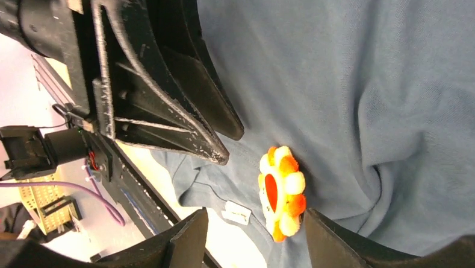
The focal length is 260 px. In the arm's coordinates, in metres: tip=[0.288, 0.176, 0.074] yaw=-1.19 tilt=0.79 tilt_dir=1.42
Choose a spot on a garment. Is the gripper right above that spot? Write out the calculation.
Garment: at (366, 81)
Going straight down, the gripper lands at: (293, 185)
Gap right in the image: about 0.030 m
Gap up in the image: about 0.068 m
Image right, in the arm's axes = (cos(yaw), sin(yaw)) = (cos(-1.19), sin(-1.19)) = (0.372, -0.928)
Image up, in the arm's axes = (-sin(yaw), cos(yaw)) = (0.928, 0.372)
Move = gap right * image right + gap up * image up = 0.030 * (0.372, -0.928) + 0.068 * (0.928, 0.372) = (0.074, -0.003) m
Target = tip + move = (0.288, 0.176) + (0.074, -0.003) = (0.362, 0.173) m
Distance to move = sqrt(0.074^2 + (-0.003)^2) = 0.074 m
Lined up (within 0.02 m)? 0.074 >= 0.02, so no
